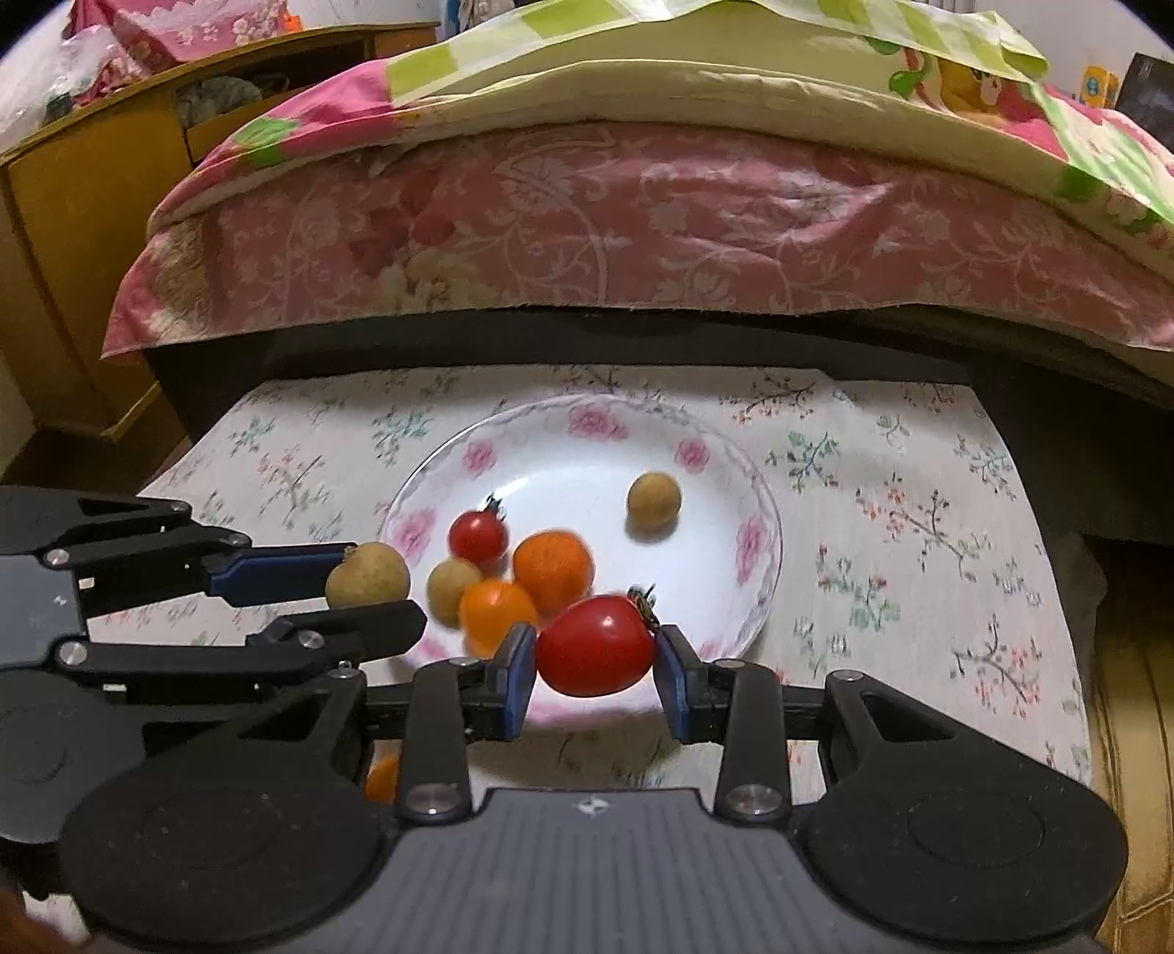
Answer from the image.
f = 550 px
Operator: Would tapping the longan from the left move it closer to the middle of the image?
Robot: Yes.
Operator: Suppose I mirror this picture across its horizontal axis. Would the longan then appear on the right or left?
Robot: Left.
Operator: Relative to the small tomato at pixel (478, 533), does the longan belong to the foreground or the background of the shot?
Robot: The foreground.
